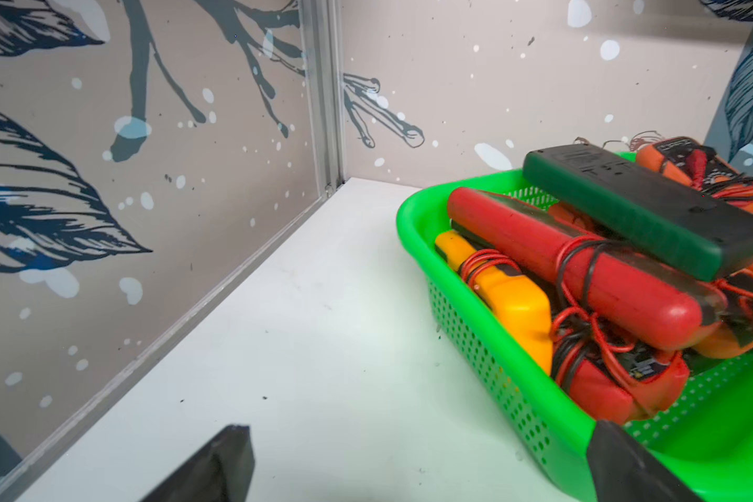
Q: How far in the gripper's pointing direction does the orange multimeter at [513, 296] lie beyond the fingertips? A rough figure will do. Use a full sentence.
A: The approach depth from the fingertips to the orange multimeter at [513, 296] is about 11 centimetres.
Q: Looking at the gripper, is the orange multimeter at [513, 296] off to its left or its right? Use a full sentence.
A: Horizontally, the orange multimeter at [513, 296] is offset from the gripper to the right.
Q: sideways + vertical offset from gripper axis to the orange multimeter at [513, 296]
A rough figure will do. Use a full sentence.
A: Aligning the claw with the orange multimeter at [513, 296] in the tool frame takes 6 centimetres to the right and 4 centimetres down.
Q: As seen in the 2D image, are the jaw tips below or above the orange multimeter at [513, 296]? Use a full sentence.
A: The jaw tips appear below the orange multimeter at [513, 296] in the 2D image.
